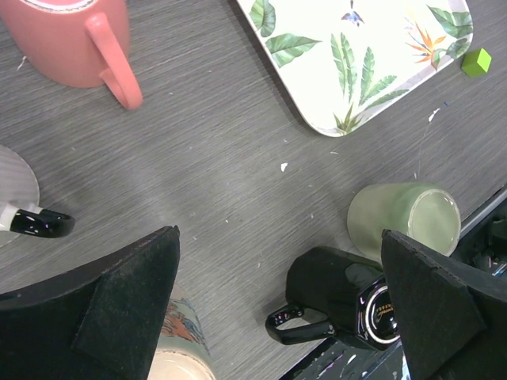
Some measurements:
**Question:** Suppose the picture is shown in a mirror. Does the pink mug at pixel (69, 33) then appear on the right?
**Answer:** Yes

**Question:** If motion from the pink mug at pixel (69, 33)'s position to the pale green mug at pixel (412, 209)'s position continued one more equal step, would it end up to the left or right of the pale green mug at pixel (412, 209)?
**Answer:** Right

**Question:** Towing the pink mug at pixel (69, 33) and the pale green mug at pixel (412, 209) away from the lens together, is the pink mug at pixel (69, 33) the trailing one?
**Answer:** Yes

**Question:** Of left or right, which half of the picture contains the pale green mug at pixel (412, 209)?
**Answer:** Right

